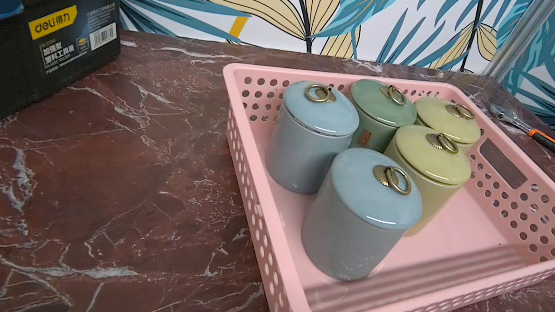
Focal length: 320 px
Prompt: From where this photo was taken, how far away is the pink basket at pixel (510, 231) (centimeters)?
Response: It's roughly 38.8 centimeters from the lens.

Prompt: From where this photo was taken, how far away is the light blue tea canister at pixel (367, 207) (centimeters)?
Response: It's roughly 24.1 centimeters from the lens.

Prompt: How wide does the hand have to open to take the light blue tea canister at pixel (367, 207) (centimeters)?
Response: It measures about 7.3 centimeters.

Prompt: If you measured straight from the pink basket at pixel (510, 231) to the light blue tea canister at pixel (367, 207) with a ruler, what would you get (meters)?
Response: They're about 0.259 meters apart.

